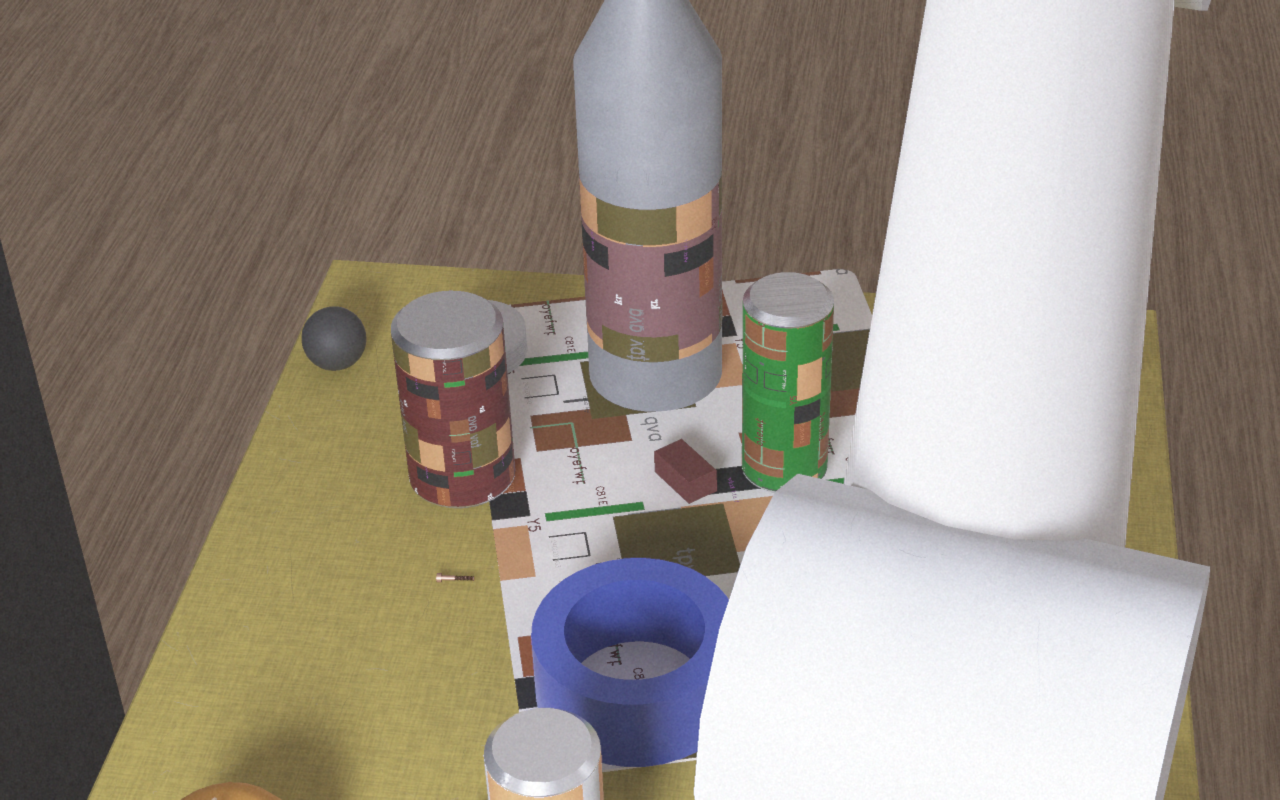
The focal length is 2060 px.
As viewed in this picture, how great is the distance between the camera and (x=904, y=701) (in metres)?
0.52

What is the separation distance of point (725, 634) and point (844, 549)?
0.04 m

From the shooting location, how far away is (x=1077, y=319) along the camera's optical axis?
58.5 centimetres

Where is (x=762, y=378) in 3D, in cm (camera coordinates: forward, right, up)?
(120.9, 7.2, 1.3)

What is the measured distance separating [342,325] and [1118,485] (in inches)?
33.29

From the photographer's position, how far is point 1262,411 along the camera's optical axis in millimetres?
2816

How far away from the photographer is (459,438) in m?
1.22

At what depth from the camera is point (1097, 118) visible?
0.62 metres

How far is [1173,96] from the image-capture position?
3480 millimetres

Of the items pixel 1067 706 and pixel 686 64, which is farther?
pixel 686 64

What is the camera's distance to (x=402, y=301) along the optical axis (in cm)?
143.6

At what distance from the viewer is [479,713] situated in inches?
44.47

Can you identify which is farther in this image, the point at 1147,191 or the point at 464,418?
the point at 464,418

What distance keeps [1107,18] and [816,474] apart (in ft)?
2.10

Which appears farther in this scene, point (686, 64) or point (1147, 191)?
point (686, 64)

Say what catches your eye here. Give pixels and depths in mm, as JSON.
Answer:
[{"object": "block", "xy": [685, 471], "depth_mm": 1256}, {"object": "can", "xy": [454, 398], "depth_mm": 1203}]

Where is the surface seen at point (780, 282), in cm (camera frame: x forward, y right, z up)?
(120.8, 8.2, 6.9)

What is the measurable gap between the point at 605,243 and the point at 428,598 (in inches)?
9.54
